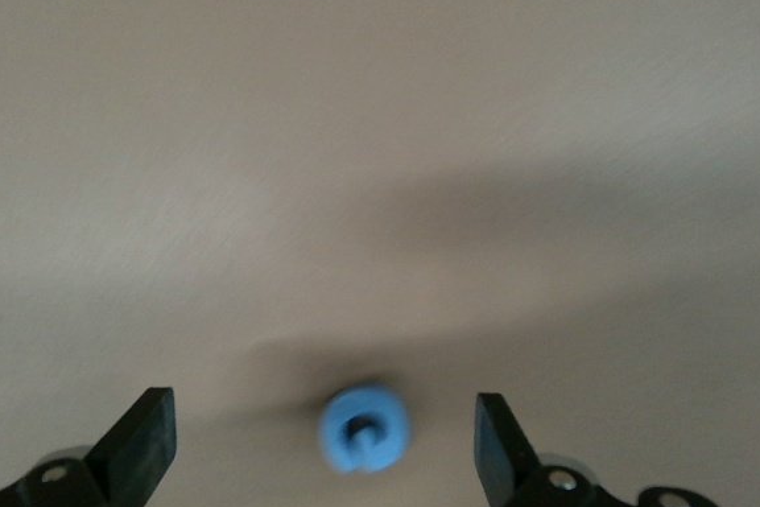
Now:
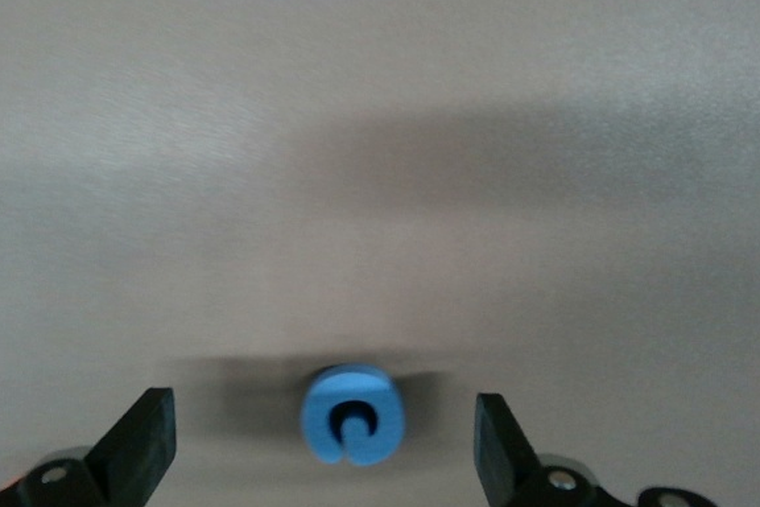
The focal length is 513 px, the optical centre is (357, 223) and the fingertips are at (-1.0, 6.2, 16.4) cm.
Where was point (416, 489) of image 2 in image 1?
[424, 490]
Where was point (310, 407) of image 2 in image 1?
[326, 422]
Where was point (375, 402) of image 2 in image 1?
[385, 414]
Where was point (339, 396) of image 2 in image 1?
[353, 411]
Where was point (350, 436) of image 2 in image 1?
[362, 446]
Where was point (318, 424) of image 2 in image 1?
[333, 437]
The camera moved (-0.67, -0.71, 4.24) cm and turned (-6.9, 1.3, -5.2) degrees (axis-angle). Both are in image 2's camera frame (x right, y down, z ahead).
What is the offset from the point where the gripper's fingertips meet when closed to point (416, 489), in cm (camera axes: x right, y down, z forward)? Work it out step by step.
In image 1: (424, 490)
Lens distortion: small
Corrected for the turn = (424, 490) rotated by (6.9, -1.3, 5.2) degrees = (389, 419)
Shift in y = 419 - 489 = -70 px
Pixels from centre = 419 - 223 = 196 px
Depth = (focal length * move down - pixels from centre * move ahead) / shift = (513 * (-0.71) - 196 * 4.24) / (-70) = (-364.23 - 831.04) / (-70) = -1195.27 / (-70) = 17.1 cm
Right of the camera = (x - centre x) * depth / focal length = (416 - 357) * 17.1 / 513 = 2.0 cm
Down from the camera = (y - centre y) * depth / focal length = (489 - 223) * 17.1 / 513 = 8.9 cm
Offset = (right, down, depth) - fingertips = (2.0, 8.9, 17.1) - (-1.0, 6.2, 16.4) = (3.0, 2.7, 0.7) cm
Is that point where the fingertips would close? no
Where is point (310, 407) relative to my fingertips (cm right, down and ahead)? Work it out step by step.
In image 1: (326, 422)
Lens distortion: small
Corrected for the turn = (326, 422) rotated by (6.9, -1.3, 5.2) degrees = (301, 350)
Shift in y = 350 - 407 = -57 px
Pixels from centre = 350 - 223 = 127 px
Depth = (focal length * move down - pixels from centre * move ahead) / shift = (513 * (-0.71) - 127 * 4.24) / (-57) = (-364.23 - 538.48) / (-57) = -902.71 / (-57) = 15.8 cm
Right of the camera = (x - centre x) * depth / focal length = (310 - 357) * 15.8 / 513 = -1.4 cm
Down from the camera = (y - centre y) * depth / focal length = (407 - 223) * 15.8 / 513 = 5.7 cm
Offset = (right, down, depth) - fingertips = (-1.4, 5.7, 15.8) - (-1.0, 6.2, 16.4) = (-0.4, -0.5, -0.6) cm
Is that point where the fingertips would close? yes
